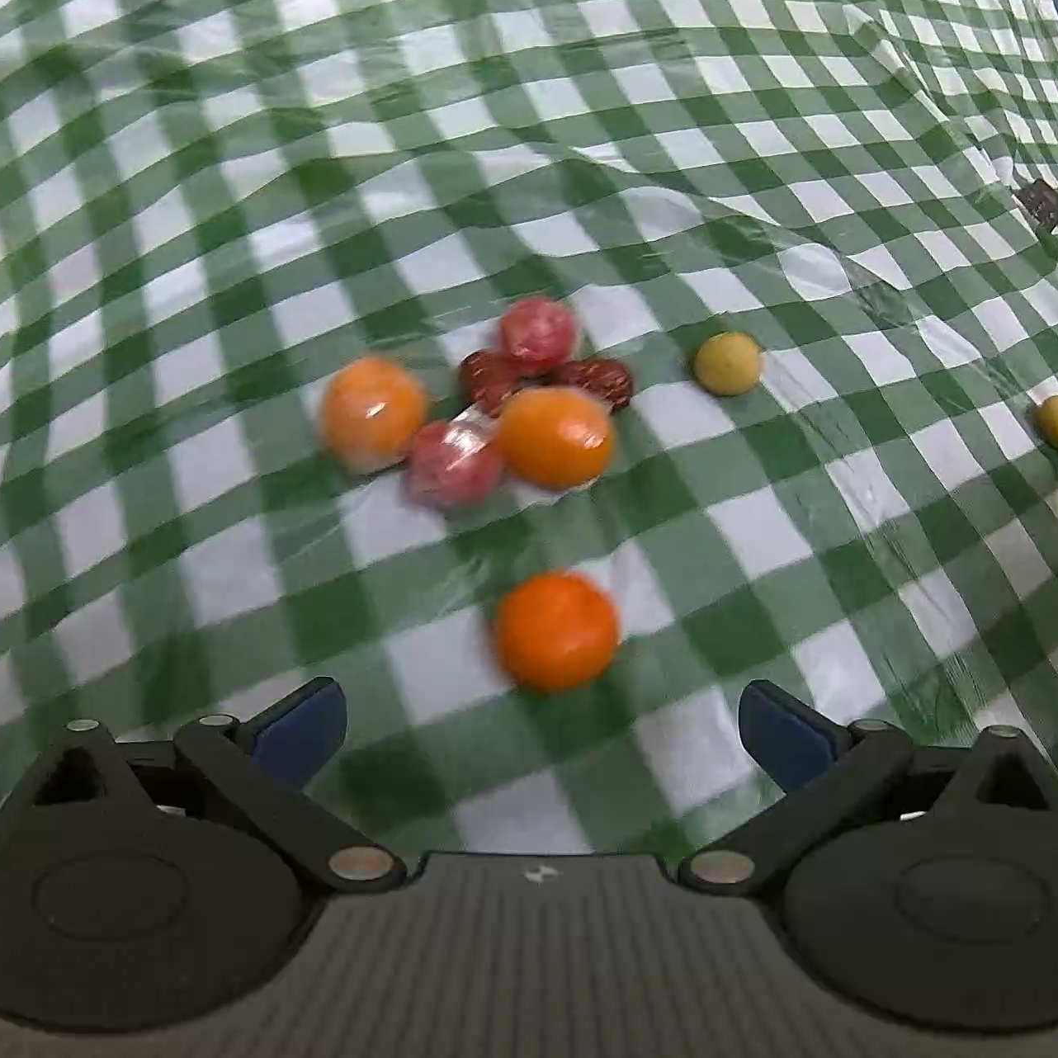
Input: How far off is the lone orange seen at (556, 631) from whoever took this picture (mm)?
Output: 176 mm.
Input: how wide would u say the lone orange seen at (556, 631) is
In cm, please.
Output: 3.9 cm.
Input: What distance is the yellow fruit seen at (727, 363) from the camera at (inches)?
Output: 9.3 in.
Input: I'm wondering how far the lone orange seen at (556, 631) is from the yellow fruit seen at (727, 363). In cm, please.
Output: 13.4 cm.
